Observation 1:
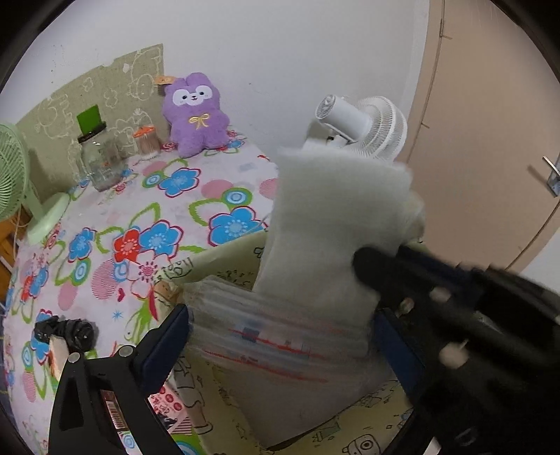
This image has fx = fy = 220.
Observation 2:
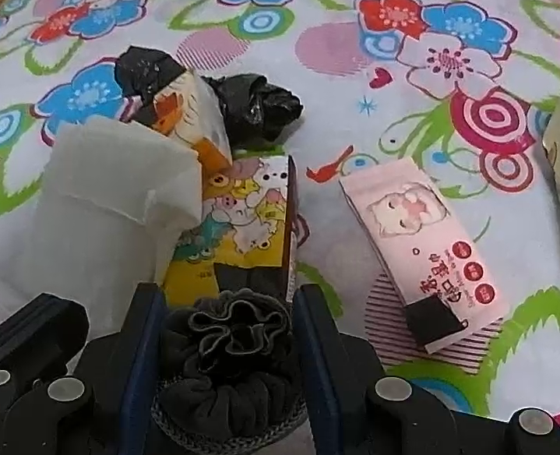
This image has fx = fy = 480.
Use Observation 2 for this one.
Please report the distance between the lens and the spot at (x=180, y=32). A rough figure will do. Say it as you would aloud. three hundred thirty-three millimetres
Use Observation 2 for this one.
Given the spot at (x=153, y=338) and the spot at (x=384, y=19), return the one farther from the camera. the spot at (x=384, y=19)
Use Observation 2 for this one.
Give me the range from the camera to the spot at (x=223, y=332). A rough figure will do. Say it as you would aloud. one hundred six millimetres
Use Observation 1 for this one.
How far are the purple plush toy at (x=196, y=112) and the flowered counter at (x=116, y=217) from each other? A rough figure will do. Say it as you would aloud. two hundred sixty-four millimetres
